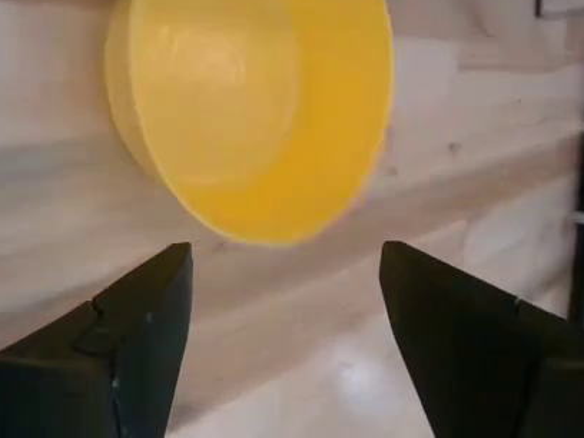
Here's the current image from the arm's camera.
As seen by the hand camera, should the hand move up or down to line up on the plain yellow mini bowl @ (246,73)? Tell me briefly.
Up from the camera's view.
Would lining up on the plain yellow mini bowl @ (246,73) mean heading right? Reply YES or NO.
NO
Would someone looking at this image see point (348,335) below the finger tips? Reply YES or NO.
YES.
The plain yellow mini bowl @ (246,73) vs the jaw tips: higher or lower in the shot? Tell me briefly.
The plain yellow mini bowl @ (246,73) is higher in the shot.
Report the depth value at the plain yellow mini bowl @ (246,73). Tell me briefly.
Looks like 0.196 m.
